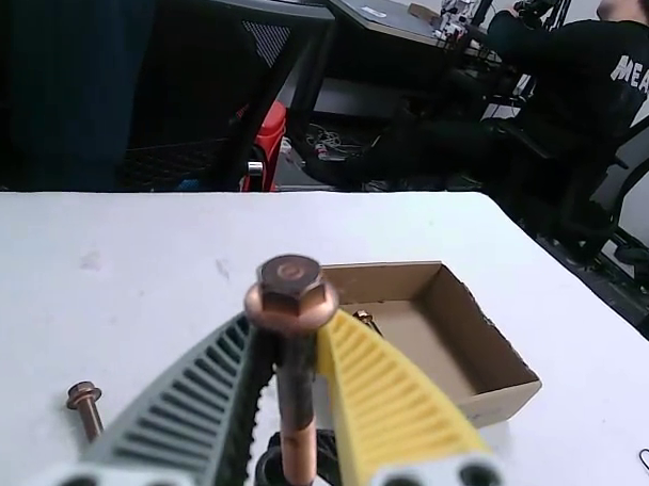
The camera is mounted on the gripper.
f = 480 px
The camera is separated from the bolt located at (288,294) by 10.6 cm.
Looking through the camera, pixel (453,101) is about 219.7 cm away.
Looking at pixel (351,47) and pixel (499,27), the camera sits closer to pixel (499,27).
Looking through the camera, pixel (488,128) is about 185.6 cm away.
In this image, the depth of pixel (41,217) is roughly 41.6 cm.
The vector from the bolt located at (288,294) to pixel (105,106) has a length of 43.0 cm.
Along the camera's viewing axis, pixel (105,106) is 45.8 cm out.
